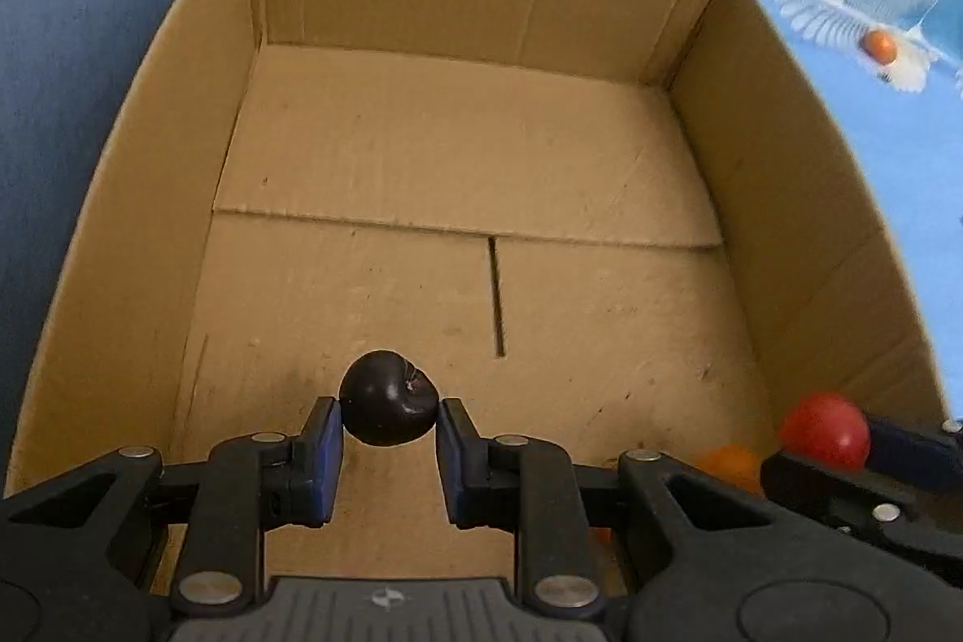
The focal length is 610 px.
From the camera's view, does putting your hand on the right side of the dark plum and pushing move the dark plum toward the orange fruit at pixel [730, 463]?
no
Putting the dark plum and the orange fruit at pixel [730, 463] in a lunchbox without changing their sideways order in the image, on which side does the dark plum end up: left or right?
left
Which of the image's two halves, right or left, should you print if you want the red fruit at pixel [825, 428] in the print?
right
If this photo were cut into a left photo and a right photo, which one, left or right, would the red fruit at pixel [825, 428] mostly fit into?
right
